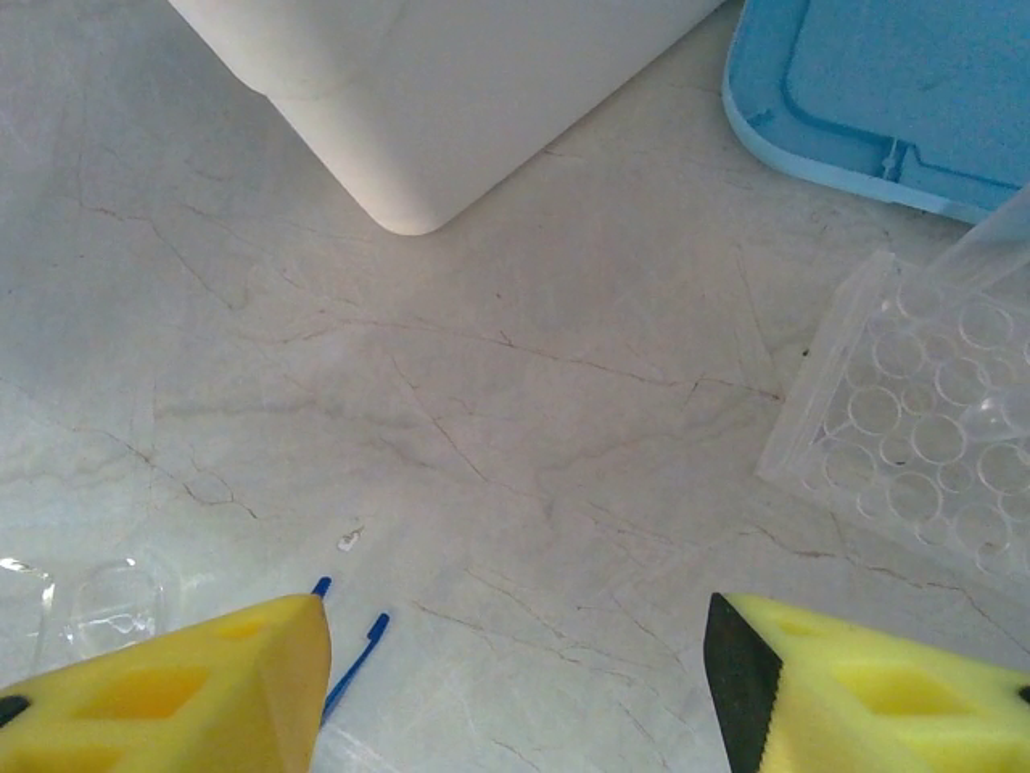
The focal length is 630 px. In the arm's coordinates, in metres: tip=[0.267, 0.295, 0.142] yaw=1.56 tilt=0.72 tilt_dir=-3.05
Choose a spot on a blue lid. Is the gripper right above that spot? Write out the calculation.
Blue lid: pixel (889, 100)
Where the gripper would land: (551, 584)
Offset right in the picture ≈ 0.130 m
Offset up in the picture ≈ 0.171 m
Picture right, in the arm's axes = (cos(yaw), sin(yaw)) = (cos(1.56), sin(1.56)) = (0.011, 1.000)
Picture up, in the arm's axes = (-sin(yaw), cos(yaw)) = (-1.000, 0.011)
Move = offset right * picture right + offset up * picture up = 0.130 * (0.011, 1.000) + 0.171 * (-1.000, 0.011) = (-0.170, 0.132) m
New position = tip + move = (0.267, 0.295) + (-0.170, 0.132) = (0.097, 0.427) m
Length of the move = sqrt((-0.170)^2 + 0.132^2) = 0.215 m
Lined up (within 0.02 m)? 0.215 >= 0.02, so no
